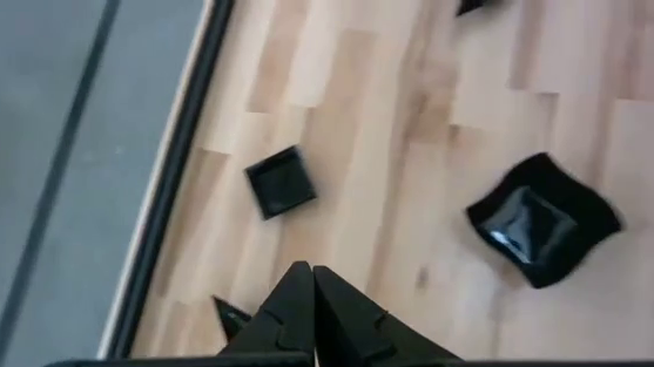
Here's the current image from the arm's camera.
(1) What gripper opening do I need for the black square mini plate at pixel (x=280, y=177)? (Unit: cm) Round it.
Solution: The black square mini plate at pixel (x=280, y=177): about 6 centimeters.
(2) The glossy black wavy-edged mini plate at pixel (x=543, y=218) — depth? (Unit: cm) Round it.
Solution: About 32 centimeters.
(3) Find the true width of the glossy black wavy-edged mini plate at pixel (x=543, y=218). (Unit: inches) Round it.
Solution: Looks like 3 inches.
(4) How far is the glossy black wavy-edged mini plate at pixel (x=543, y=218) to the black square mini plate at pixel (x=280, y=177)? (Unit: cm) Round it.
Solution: Looks like 24 centimeters.
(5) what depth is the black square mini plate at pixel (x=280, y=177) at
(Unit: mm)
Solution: Approximately 399 millimeters.
